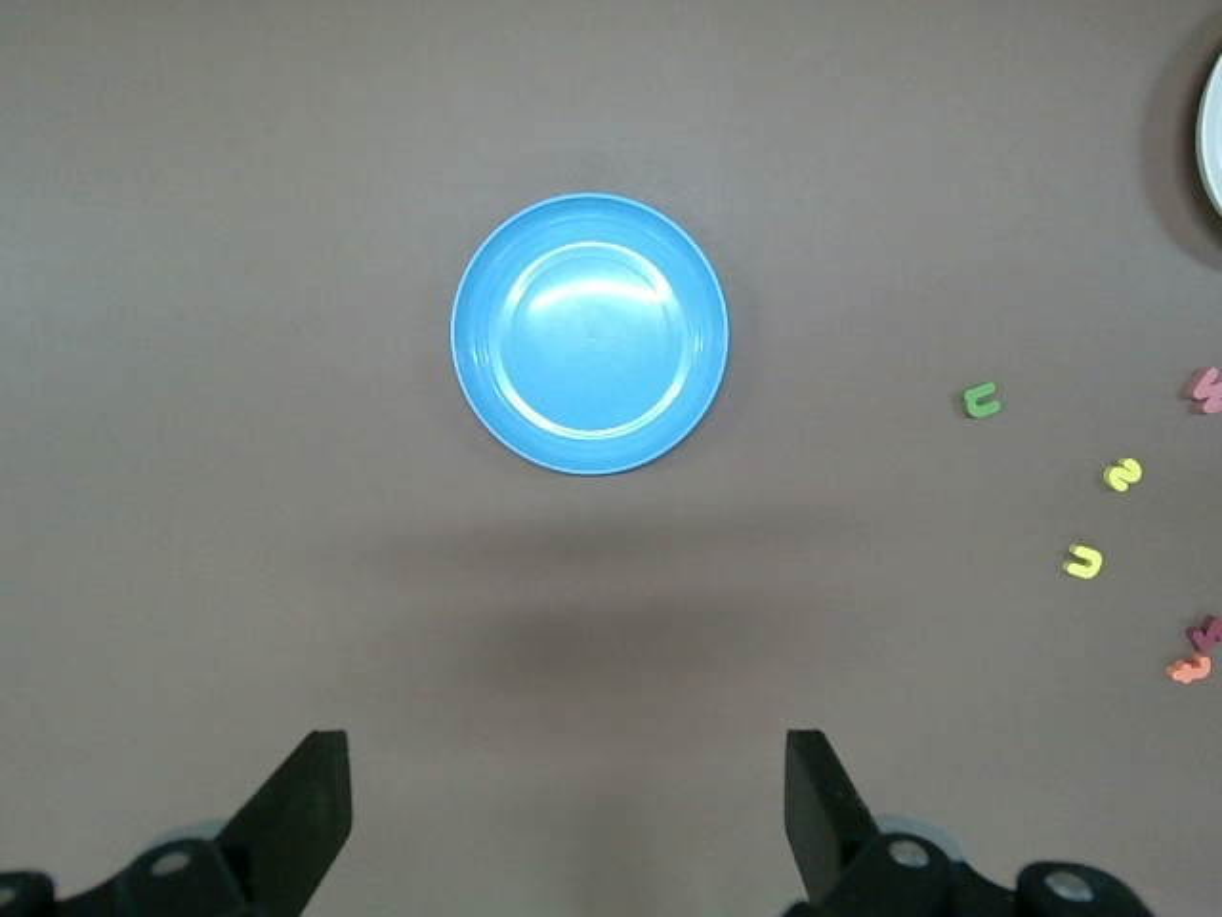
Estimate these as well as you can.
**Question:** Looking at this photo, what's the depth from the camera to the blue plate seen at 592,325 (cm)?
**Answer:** 54 cm

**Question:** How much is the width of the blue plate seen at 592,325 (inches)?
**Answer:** 8 in

